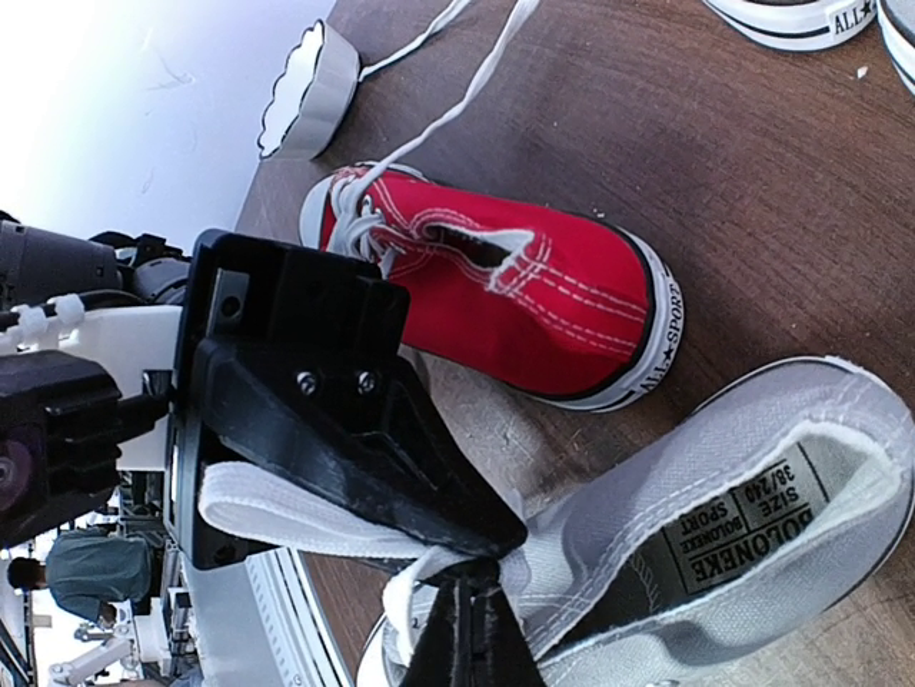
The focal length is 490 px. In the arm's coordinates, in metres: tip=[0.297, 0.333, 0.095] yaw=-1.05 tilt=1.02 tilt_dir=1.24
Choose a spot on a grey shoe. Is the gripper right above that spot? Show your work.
Grey shoe: at (748, 521)
Going straight down, the gripper lands at: (530, 585)
Error right in the picture ~ 0.039 m
Error up in the picture ~ 0.010 m
Picture right, in the arm's axes = (cos(yaw), sin(yaw)) = (cos(-1.05), sin(-1.05)) = (0.498, -0.867)
Picture up, in the arm's axes = (-sin(yaw), cos(yaw)) = (0.867, 0.498)
Move = error right * picture right + error up * picture up = 0.039 * (0.498, -0.867) + 0.010 * (0.867, 0.498) = (0.028, -0.029) m
Goal = tip + move = (0.297, 0.333) + (0.028, -0.029) = (0.325, 0.304) m
Distance to move = sqrt(0.028**2 + (-0.029)**2) = 0.040 m
Lined up (within 0.02 m)? 0.040 >= 0.02, so no
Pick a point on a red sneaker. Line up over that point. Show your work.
Red sneaker: at (551, 301)
Going straight down, the gripper lands at: (530, 585)
Error right in the picture ~ 0.013 m
Error up in the picture ~ 0.065 m
Picture right, in the arm's axes = (cos(yaw), sin(yaw)) = (cos(-1.05), sin(-1.05)) = (0.498, -0.867)
Picture up, in the arm's axes = (-sin(yaw), cos(yaw)) = (0.867, 0.498)
Move = error right * picture right + error up * picture up = 0.013 * (0.498, -0.867) + 0.065 * (0.867, 0.498) = (0.063, 0.021) m
Goal = tip + move = (0.297, 0.333) + (0.063, 0.021) = (0.360, 0.354) m
Distance to move = sqrt(0.063**2 + 0.021**2) = 0.066 m
Already lined up (within 0.02 m)? 0.066 >= 0.02, so no
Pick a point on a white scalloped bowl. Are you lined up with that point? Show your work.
White scalloped bowl: at (316, 86)
Going straight down, the gripper lands at: (530, 585)
Error right in the picture ~ -0.201 m
Error up in the picture ~ 0.318 m
Picture right, in the arm's axes = (cos(yaw), sin(yaw)) = (cos(-1.05), sin(-1.05)) = (0.498, -0.867)
Picture up, in the arm's axes = (-sin(yaw), cos(yaw)) = (0.867, 0.498)
Move = error right * picture right + error up * picture up = -0.201 * (0.498, -0.867) + 0.318 * (0.867, 0.498) = (0.176, 0.333) m
Goal = tip + move = (0.297, 0.333) + (0.176, 0.333) = (0.473, 0.666) m
Distance to move = sqrt(0.176**2 + 0.333**2) = 0.377 m
Lined up (within 0.02 m)? 0.377 >= 0.02, so no
